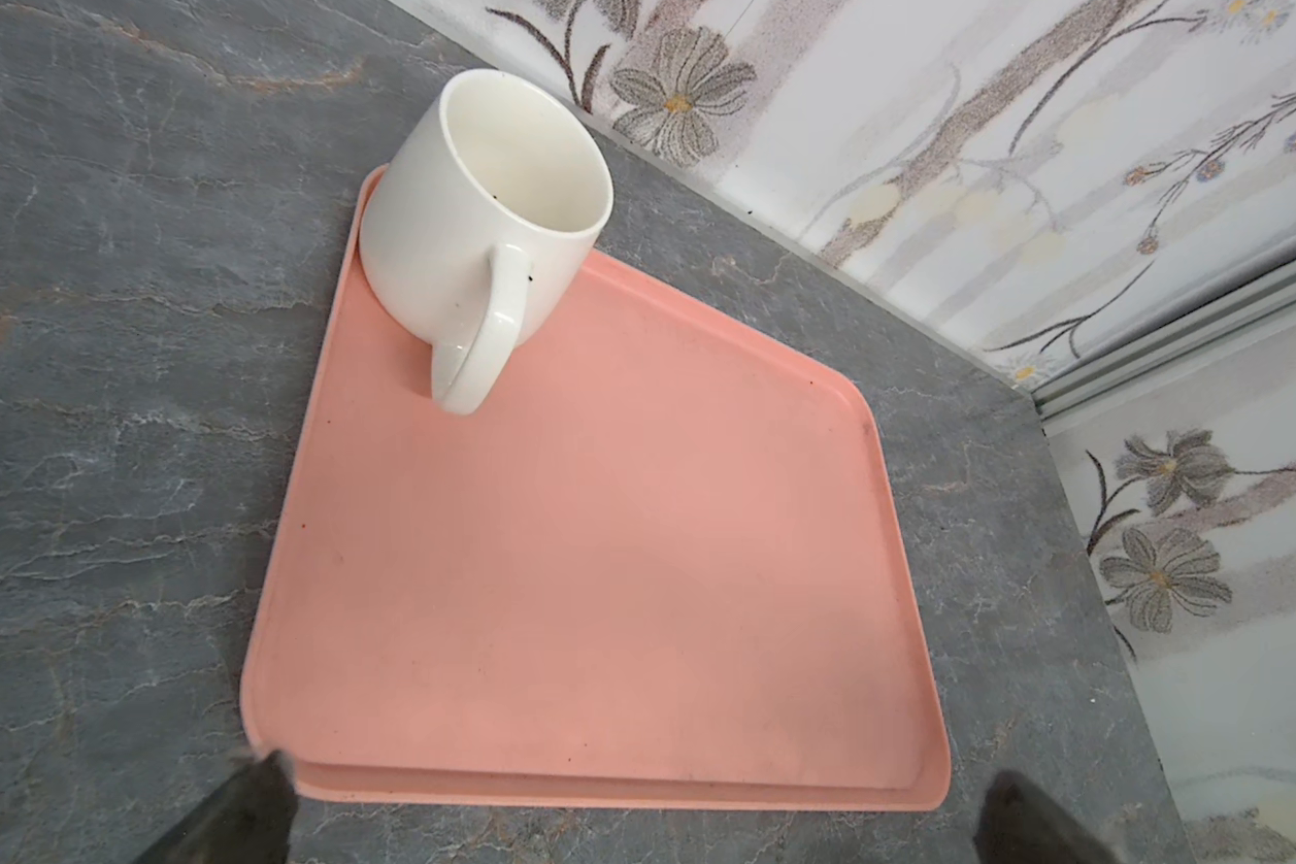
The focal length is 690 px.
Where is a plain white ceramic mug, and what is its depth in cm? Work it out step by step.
Pixel: (462, 263)
Endpoints: (405, 326), (565, 107)
Size in pixels = sqrt((565 - 405)**2 + (326 - 107)**2) = 271 px
Physical size ~ 11.5 cm
Distance = focal length * physical size / size in pixels = 690 * 11.5 / 271 = 29.3 cm
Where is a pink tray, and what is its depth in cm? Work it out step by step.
Pixel: (586, 602)
Endpoints: (593, 806), (607, 257)
Size in pixels = sqrt((607 - 593)**2 + (806 - 257)**2) = 549 px
Physical size ~ 26.8 cm
Distance = focal length * physical size / size in pixels = 690 * 26.8 / 549 = 33.7 cm
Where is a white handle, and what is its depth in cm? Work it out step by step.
Pixel: (462, 366)
Endpoints: (441, 406), (527, 253)
Size in pixels = sqrt((527 - 441)**2 + (406 - 253)**2) = 176 px
Physical size ~ 6.7 cm
Distance = focal length * physical size / size in pixels = 690 * 6.7 / 176 = 26.3 cm
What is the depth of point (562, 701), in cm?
28.6
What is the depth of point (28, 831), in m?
0.183
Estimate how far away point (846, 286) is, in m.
0.618
